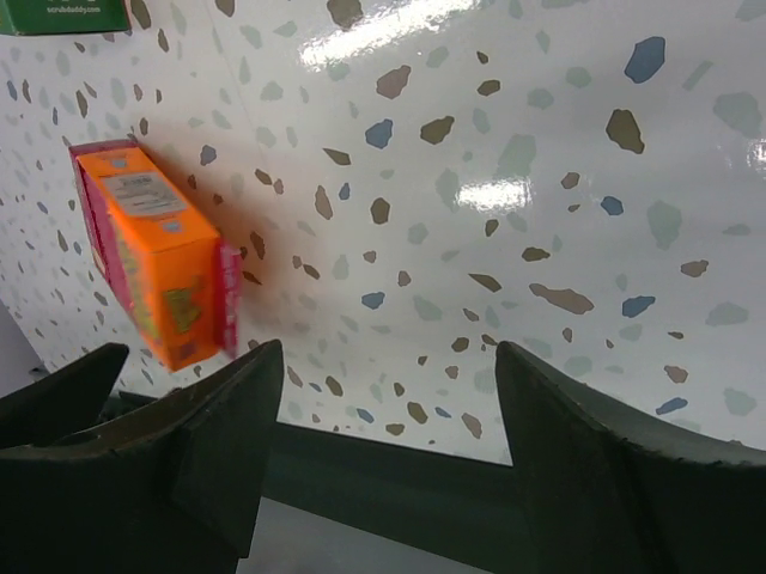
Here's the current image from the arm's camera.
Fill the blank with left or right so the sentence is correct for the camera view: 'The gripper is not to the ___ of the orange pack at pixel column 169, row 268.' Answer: left
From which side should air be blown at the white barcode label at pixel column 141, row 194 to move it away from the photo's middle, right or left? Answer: right
